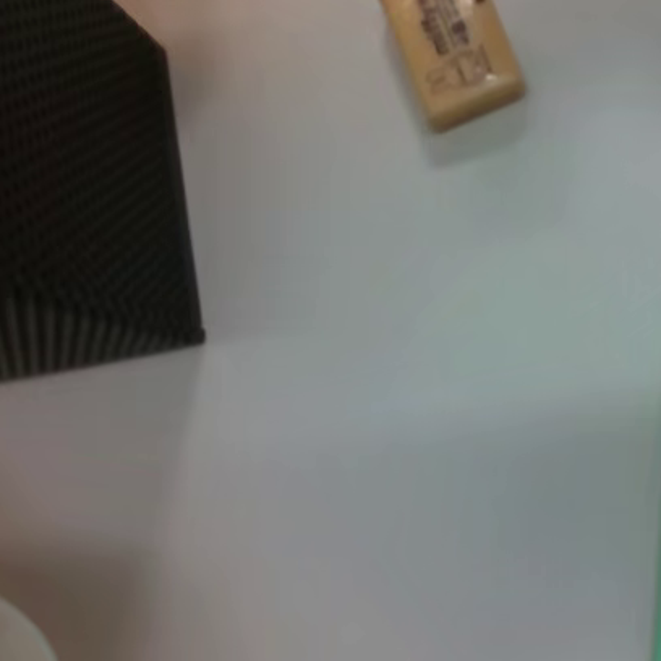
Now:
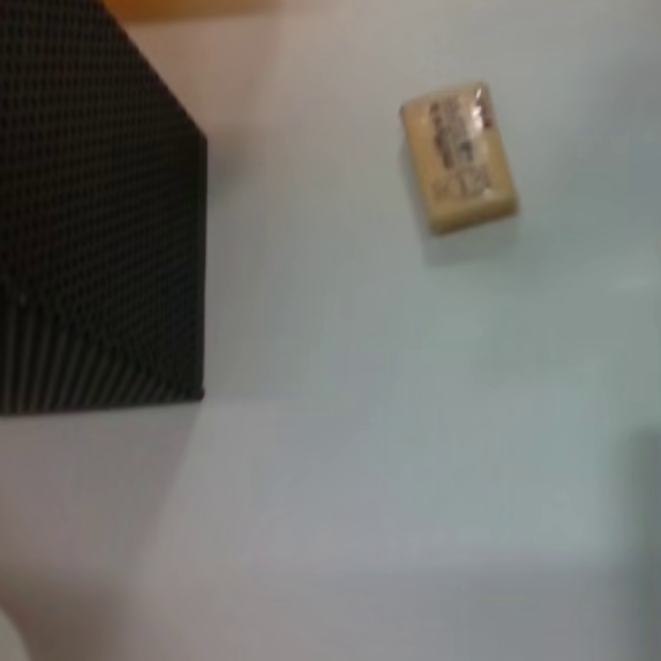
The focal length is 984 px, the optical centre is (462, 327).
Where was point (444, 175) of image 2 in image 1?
[438, 64]
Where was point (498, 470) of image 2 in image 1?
[533, 385]
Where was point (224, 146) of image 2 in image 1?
[186, 56]
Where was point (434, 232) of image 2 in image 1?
[435, 130]
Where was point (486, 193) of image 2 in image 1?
[489, 79]
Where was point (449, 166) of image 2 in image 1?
[442, 52]
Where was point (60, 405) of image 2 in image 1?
[51, 368]
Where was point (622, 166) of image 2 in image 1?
[637, 29]
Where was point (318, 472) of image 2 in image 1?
[339, 407]
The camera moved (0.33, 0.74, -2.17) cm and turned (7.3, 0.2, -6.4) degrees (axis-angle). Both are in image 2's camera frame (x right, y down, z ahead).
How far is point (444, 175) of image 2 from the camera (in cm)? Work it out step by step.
Match in image 1: (438, 64)
Lens distortion: small
Without the rotation = (438, 64) rotated by (-7.3, -0.2, 6.4) degrees = (457, 193)
Shift in y = 193 - 175 = 18 px
Pixels from centre = 193 - 327 = -134 px
Depth = (focal length × move down - pixels from centre × move ahead) / shift = (984 × 0.74 - (-134) × (-2.17)) / 18 = (728.16 - 290.78) / 18 = 437.38 / 18 = 24.3 cm
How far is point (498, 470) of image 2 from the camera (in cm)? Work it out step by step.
Match in image 1: (533, 385)
Lens distortion: small
Without the rotation = (533, 385) rotated by (-7.3, -0.2, 6.4) degrees = (517, 520)
Shift in y = 520 - 470 = 50 px
Pixels from centre = 520 - 327 = 193 px
Depth = (focal length × move down - pixels from centre × move ahead) / shift = (984 × 0.74 - 193 × (-2.17)) / 50 = (728.16 - (-418.81)) / 50 = 1146.97 / 50 = 22.9 cm
